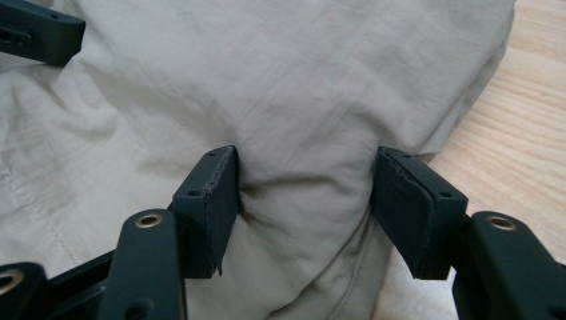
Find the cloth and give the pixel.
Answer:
[267, 80]

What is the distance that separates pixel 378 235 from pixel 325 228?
0.057 ft

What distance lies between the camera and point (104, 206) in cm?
10.1

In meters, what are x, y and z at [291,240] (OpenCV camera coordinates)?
(0.003, 0.024, 0.086)

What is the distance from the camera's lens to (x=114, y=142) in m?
0.113

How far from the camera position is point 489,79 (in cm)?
13.2

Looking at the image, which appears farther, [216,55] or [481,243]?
[216,55]

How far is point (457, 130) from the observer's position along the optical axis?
125 mm

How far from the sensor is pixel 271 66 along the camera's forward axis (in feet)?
0.321

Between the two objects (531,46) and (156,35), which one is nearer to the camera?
(156,35)

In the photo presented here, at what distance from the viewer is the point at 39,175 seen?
11.2 centimetres

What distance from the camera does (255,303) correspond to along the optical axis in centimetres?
8.3

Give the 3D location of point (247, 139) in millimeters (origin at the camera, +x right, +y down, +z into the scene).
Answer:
(-11, -7, 93)

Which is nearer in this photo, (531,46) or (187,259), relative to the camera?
(187,259)

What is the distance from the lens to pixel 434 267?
0.072 meters

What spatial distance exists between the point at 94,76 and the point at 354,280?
0.127m

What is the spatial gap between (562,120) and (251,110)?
0.134 meters

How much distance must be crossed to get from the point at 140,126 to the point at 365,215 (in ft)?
0.288
